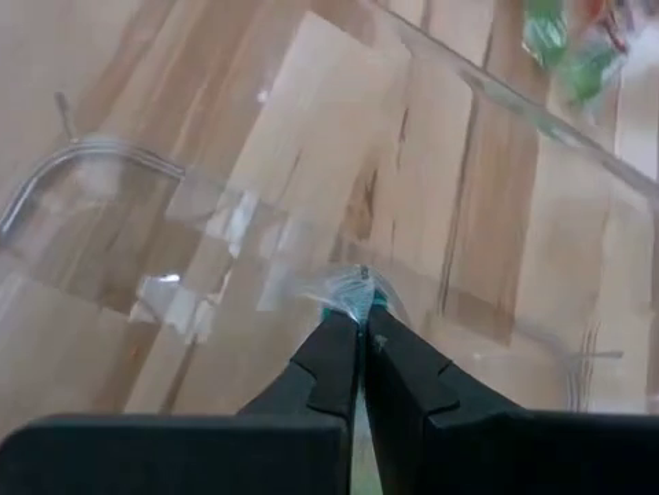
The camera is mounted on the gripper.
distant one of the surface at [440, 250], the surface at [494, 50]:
the surface at [494, 50]
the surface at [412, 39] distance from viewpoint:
8 inches
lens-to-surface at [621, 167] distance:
10 inches
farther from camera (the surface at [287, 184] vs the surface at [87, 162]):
the surface at [287, 184]
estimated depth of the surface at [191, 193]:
6 inches
